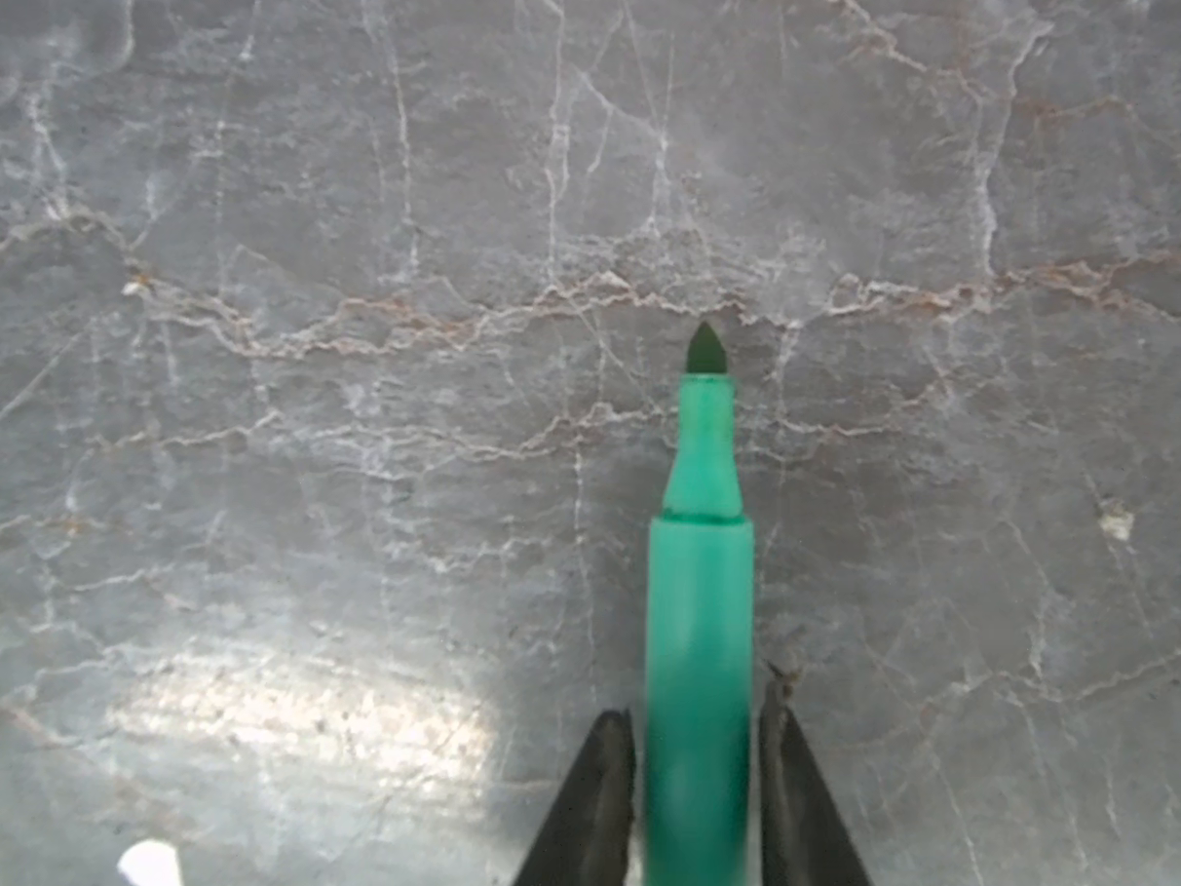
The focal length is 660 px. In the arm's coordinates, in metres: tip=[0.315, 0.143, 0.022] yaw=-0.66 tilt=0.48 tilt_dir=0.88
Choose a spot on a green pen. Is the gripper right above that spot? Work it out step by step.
Green pen: pixel (699, 623)
Where the gripper would land: (682, 753)
Gap right in the picture ≈ 0.002 m
Gap up in the picture ≈ 0.020 m
Picture right, in the arm's axes = (cos(yaw), sin(yaw)) = (cos(-0.66), sin(-0.66)) = (0.790, -0.613)
Picture up, in the arm's axes = (-sin(yaw), cos(yaw)) = (0.613, 0.790)
Move = gap right × picture right + gap up × picture up = 0.002 × (0.790, -0.613) + 0.020 × (0.613, 0.790) = (0.014, 0.015) m
New position = tip + move = (0.315, 0.143) + (0.014, 0.015) = (0.329, 0.158) m
Length of the move = √(0.014² + 0.015²) = 0.021 m
Lined up (within 0.02 m)? 0.021 ≥ 0.02, so no
